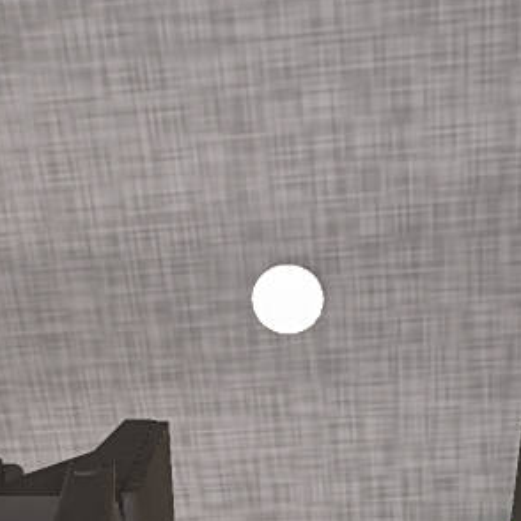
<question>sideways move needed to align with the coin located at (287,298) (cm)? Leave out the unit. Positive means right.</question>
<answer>-1.1</answer>
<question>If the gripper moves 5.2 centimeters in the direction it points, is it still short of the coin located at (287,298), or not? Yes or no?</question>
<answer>yes</answer>
